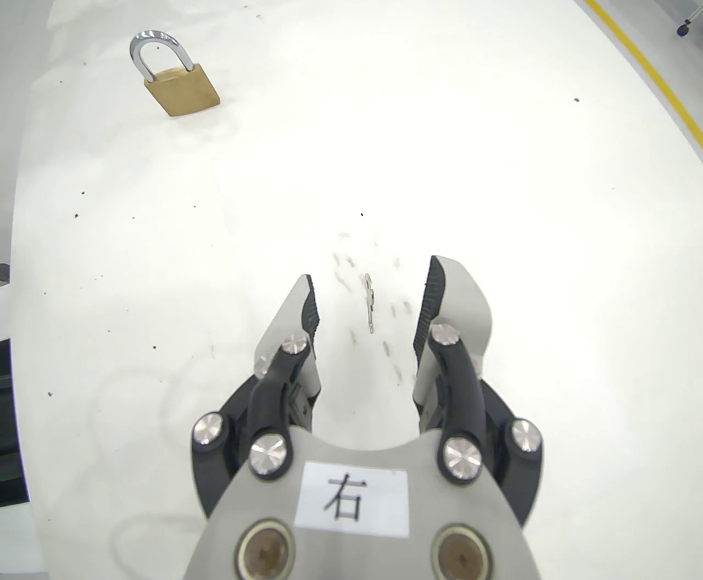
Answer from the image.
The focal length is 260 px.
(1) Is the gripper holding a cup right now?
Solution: No, it isn't.
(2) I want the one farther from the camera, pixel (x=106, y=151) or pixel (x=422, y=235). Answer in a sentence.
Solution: It would be pixel (x=106, y=151).
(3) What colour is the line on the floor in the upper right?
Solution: The line on the floor is yellow.
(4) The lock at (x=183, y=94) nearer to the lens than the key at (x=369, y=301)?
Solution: no
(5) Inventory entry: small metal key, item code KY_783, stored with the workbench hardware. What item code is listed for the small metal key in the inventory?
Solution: The item code listed for the key is KY_783.
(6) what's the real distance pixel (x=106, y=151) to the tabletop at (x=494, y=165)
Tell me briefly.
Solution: Around 32.9 cm, point to point.
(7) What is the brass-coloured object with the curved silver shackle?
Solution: A padlock.
